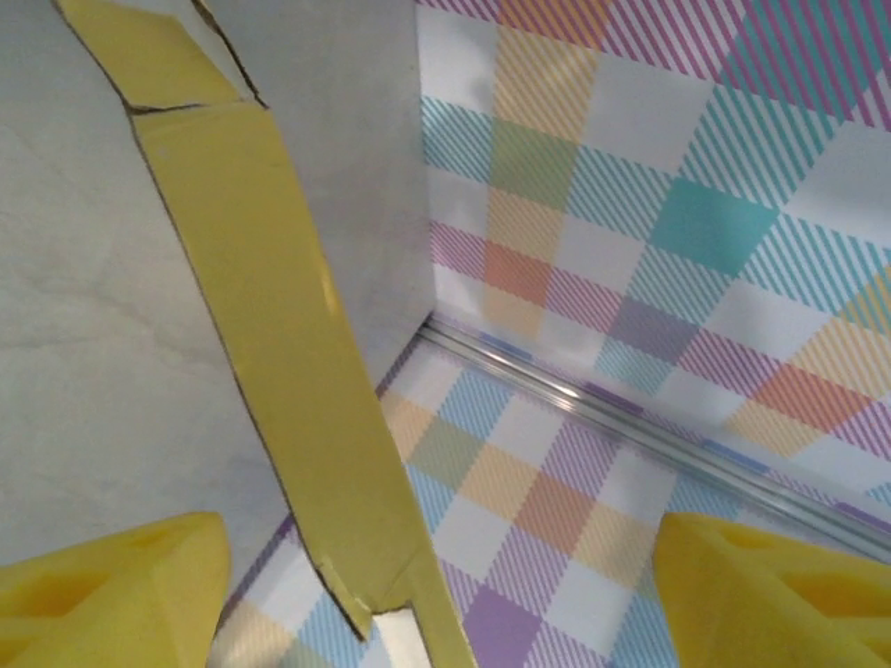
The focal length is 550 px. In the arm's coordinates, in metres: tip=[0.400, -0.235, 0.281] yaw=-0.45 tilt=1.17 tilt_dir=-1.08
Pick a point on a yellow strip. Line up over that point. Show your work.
Yellow strip: at (279, 320)
Spot straight below the gripper: (344, 490)
Offset right in the image ≈ 0.014 m (measured in the arm's xy plane; from this camera angle, the point appears left of the landing spot)
Offset up in the image ≈ 0.024 m
Image right, in the arm's axes = (cos(yaw), sin(yaw)) = (cos(-0.45), sin(-0.45)) = (0.900, -0.435)
Image up, in the arm's axes = (-sin(yaw), cos(yaw)) = (0.435, 0.900)
Move = offset right * image right + offset up * image up = 0.014 * (0.900, -0.435) + 0.024 * (0.435, 0.900) = (0.023, 0.016) m
Goal = tip + move = (0.400, -0.235) + (0.023, 0.016) = (0.423, -0.219) m
Distance to move = sqrt(0.023^2 + 0.016^2) = 0.028 m
Already lined up (within 0.02 m)? 0.028 >= 0.02, so no
